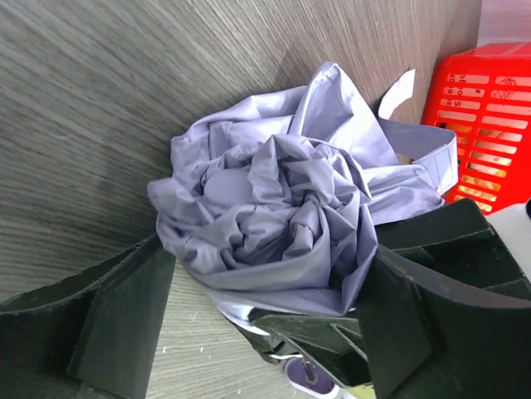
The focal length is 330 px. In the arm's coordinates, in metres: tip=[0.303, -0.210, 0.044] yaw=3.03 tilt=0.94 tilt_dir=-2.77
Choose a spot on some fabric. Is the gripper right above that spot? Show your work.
Fabric: pixel (283, 183)
Going straight down, the gripper lands at: (206, 215)
Error right in the picture ≈ -0.011 m (as if seen from straight overhead; perspective puts the point's pixel right of the landing spot)
Error up in the picture ≈ 0.039 m
Picture right, in the arm's axes = (cos(yaw), sin(yaw)) = (cos(3.03), sin(3.03)) = (-0.994, 0.111)
Picture up, in the arm's axes = (-sin(yaw), cos(yaw)) = (-0.111, -0.994)
Move = error right × picture right + error up × picture up = -0.011 × (-0.994, 0.111) + 0.039 × (-0.111, -0.994) = (0.007, -0.040) m
New position = tip + move = (0.303, -0.210) + (0.007, -0.040) = (0.310, -0.250) m
Distance to move = √(0.007² + (-0.040)²) = 0.041 m
Lined up (within 0.02 m)? 0.041 ≥ 0.02, so no
